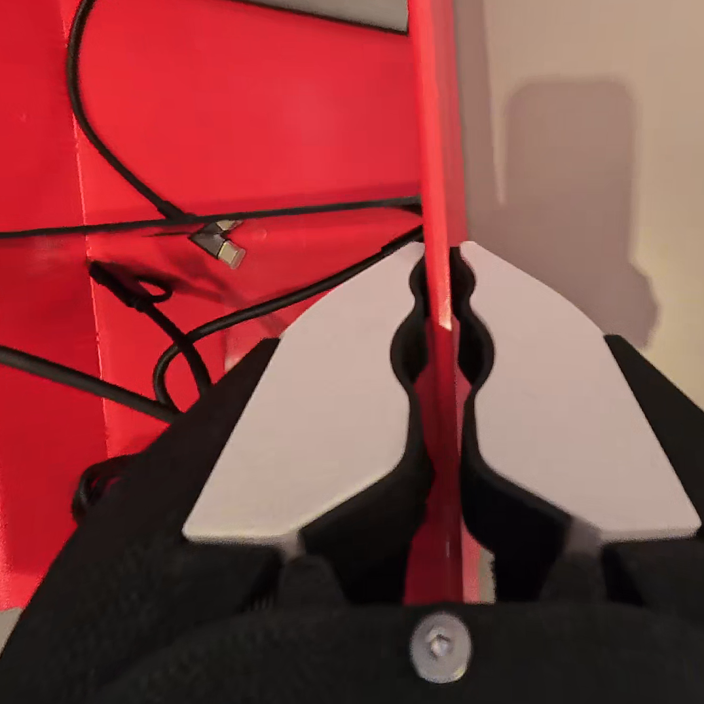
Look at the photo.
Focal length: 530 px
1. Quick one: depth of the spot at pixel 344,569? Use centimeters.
7.6 cm.
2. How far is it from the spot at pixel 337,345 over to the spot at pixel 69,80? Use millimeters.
229 mm.
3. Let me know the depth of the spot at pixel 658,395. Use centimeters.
7.8 cm.
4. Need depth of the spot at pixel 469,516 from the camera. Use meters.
0.078 m.
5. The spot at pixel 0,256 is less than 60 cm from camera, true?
Yes.
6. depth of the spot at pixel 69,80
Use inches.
9.8 in.
